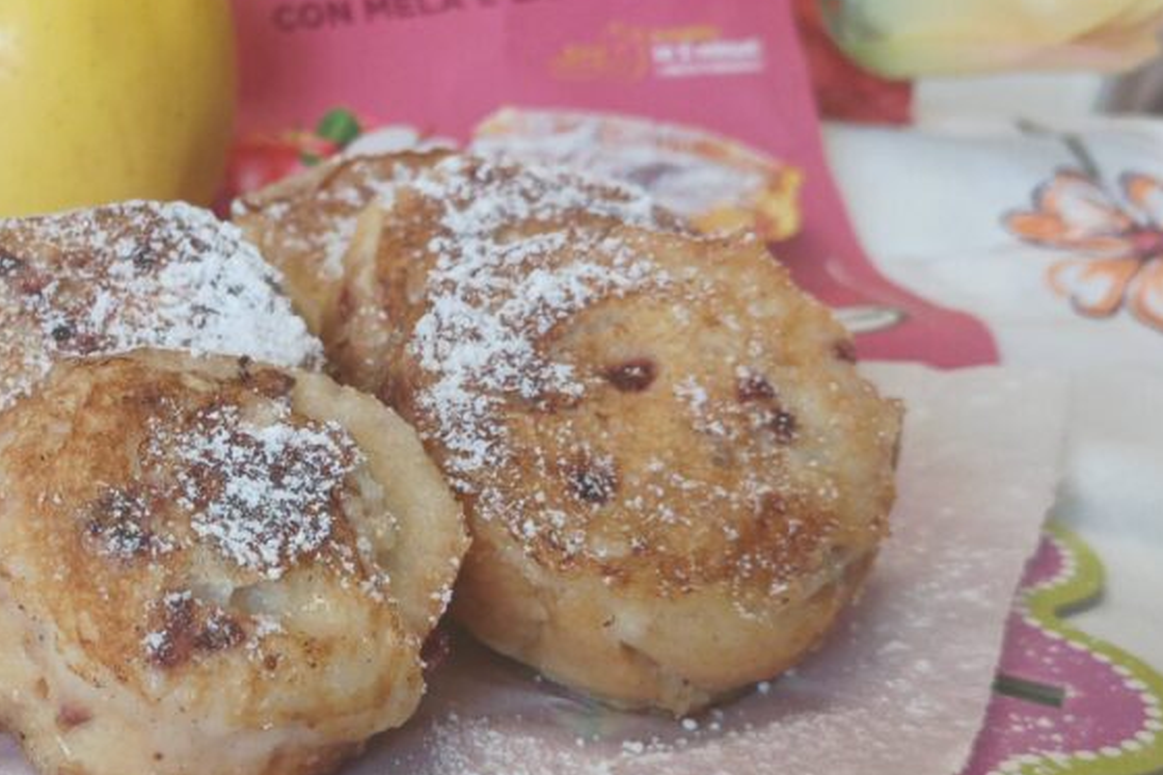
Query: Which sits closer to the camera, the yellow apple or the golden fried pastry at (615, 424), in this frame?
1) the golden fried pastry
2) the yellow apple
Result: 1
Query: Looking at the picture, what's the actual width of the golden fried pastry at (615, 424)?
1) 5.6cm
2) 11.9cm
3) 2.6cm
4) 25.4cm
Result: 1
Query: Longest side of the golden fried pastry at (615, 424) — how long?
1) 16.0cm
2) 8.1cm
Result: 2
